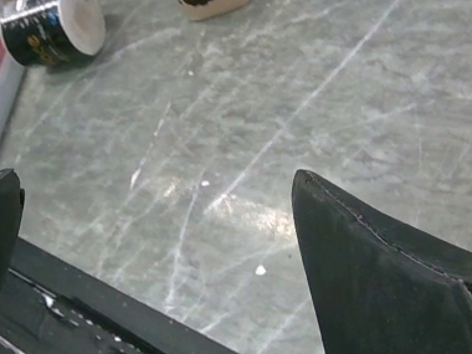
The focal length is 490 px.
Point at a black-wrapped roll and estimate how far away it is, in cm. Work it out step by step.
Position in the image: (54, 25)
Edges: (4, 43), (101, 11)
Size in the image = sqrt((101 - 4)**2 + (43 - 11)**2) = 102 px
Actual size ~ 13.3 cm
Distance from the camera = focal length * actual size / size in the image = 490 * 13.3 / 102 = 63.9 cm
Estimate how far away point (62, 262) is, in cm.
54.6
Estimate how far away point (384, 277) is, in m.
0.084
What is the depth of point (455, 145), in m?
0.416
